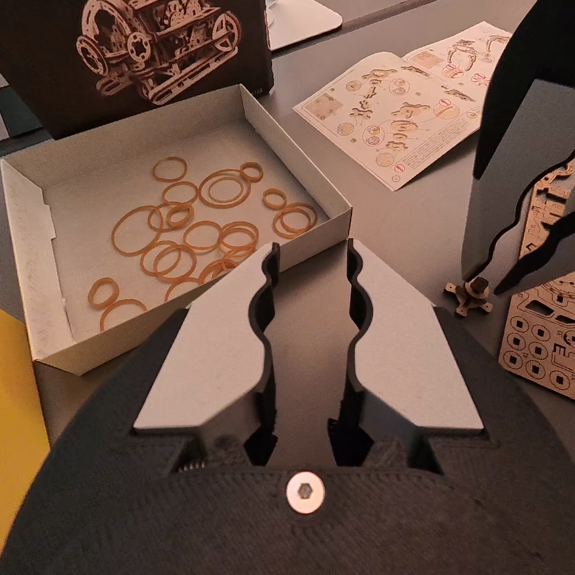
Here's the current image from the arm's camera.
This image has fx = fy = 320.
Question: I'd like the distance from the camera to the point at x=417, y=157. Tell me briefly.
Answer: Measured from the camera, the point at x=417, y=157 is 249 mm away.

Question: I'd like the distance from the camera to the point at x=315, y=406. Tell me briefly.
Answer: Measured from the camera, the point at x=315, y=406 is 174 mm away.

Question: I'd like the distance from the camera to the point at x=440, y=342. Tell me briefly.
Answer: Measured from the camera, the point at x=440, y=342 is 79 mm away.

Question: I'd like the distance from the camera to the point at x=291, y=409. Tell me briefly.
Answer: Measured from the camera, the point at x=291, y=409 is 175 mm away.

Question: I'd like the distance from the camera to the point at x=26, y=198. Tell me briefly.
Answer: Measured from the camera, the point at x=26, y=198 is 240 mm away.

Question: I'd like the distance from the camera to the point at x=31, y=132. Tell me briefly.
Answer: Measured from the camera, the point at x=31, y=132 is 311 mm away.

